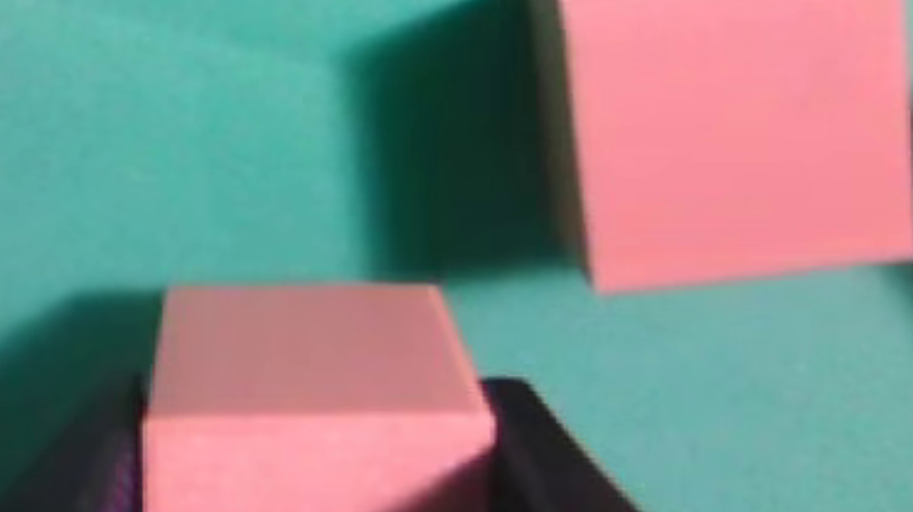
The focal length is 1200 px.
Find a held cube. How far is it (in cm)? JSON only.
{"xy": [311, 505], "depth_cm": 10.2}
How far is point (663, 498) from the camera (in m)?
0.153
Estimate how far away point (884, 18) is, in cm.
11.2
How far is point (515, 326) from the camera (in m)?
0.150
